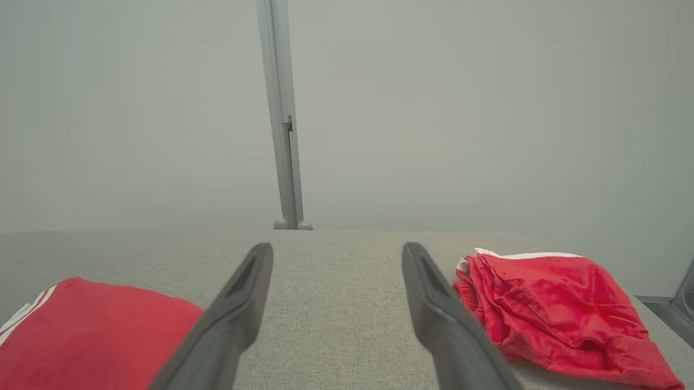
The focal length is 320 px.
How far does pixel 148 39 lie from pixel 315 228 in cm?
57.0

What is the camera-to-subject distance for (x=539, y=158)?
72.0cm

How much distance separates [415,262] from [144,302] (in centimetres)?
26.8

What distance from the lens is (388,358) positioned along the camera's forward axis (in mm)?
267

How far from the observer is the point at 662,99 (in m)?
0.66

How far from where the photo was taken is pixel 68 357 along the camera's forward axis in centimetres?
22.0

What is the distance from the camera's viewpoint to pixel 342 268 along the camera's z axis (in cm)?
39.4

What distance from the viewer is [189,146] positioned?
0.79m

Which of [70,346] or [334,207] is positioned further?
[334,207]

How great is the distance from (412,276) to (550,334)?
0.23 meters

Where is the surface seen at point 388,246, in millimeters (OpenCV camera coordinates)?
(58, 74, 452)

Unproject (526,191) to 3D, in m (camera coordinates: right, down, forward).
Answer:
(0.405, -0.008, 0.748)

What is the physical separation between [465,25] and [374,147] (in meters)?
0.29

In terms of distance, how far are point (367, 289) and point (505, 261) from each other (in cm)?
15.9

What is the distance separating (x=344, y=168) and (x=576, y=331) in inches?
22.18

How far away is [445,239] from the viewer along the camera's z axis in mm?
484

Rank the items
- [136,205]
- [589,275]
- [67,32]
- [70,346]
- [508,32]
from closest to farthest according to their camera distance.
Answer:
[70,346], [589,275], [508,32], [67,32], [136,205]

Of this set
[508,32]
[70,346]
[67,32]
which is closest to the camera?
[70,346]

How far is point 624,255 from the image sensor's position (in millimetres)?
782

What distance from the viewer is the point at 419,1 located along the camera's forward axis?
0.64 metres

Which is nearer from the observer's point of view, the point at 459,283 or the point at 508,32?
the point at 459,283

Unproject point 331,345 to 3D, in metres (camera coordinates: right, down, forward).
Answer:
(-0.014, 0.136, 0.278)

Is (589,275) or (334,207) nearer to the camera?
(589,275)
